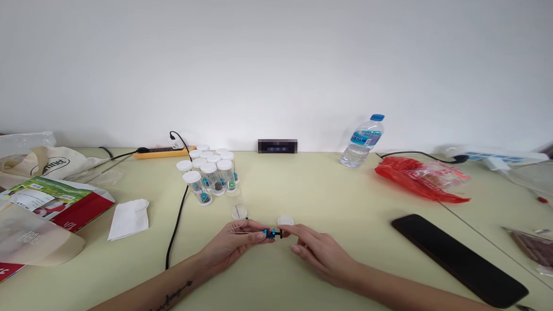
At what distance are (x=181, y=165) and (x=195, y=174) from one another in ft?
0.21

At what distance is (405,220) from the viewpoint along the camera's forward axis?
0.36 m

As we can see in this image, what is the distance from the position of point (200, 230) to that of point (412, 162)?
0.66 metres

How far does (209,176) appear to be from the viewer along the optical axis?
0.37m

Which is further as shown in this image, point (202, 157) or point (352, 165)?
point (352, 165)

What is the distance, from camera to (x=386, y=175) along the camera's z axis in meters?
0.47

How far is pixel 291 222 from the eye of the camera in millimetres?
333

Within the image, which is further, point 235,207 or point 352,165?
point 352,165

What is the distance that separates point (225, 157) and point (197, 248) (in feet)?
0.83

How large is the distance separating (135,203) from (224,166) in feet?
0.82

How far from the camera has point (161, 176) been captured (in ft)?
1.46

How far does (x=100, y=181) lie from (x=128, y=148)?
25.3 centimetres

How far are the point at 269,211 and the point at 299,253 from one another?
146 mm

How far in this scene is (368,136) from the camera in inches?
18.40

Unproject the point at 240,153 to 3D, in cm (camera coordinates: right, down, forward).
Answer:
(-15.1, -1.2, 60.1)

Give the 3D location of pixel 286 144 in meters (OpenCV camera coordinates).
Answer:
(0.034, -0.053, 0.580)

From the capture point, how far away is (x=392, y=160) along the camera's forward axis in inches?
21.06

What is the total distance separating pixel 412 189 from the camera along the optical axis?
16.96 inches

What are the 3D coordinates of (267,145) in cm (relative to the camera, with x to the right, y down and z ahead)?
(-4.0, -5.2, 60.3)

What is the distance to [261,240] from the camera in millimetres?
257
